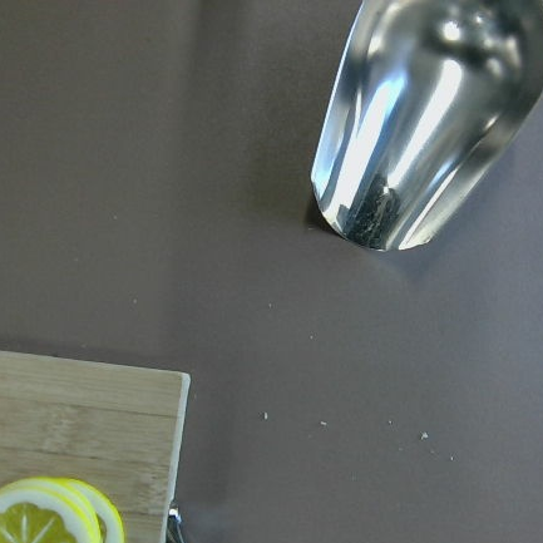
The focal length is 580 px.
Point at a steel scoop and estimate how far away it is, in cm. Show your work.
Pixel: (430, 118)
Edge pixels: (332, 88), (512, 139)
Size in the image = sqrt((512 - 332)^2 + (139 - 88)^2) = 187 px
Actual size: about 9.5 cm
Depth = focal length * actual size / size in the image = 580 * 9.5 / 187 = 29.5 cm
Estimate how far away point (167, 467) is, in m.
0.27
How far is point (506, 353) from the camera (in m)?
0.30
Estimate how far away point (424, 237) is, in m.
0.30
